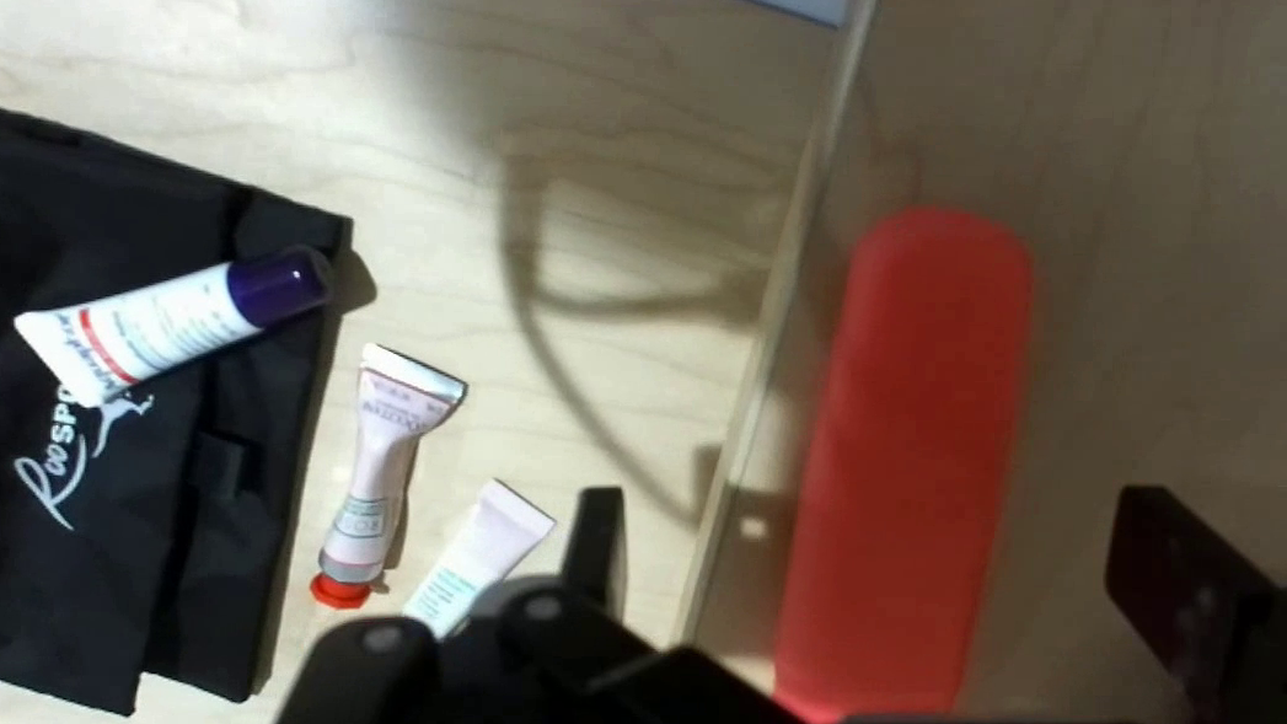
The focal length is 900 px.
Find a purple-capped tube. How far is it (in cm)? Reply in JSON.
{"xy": [165, 323], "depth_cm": 23.3}
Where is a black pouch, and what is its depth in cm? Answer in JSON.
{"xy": [145, 518], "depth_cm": 26.7}
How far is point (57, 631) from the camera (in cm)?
27.1
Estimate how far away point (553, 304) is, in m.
0.259
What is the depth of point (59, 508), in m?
0.263
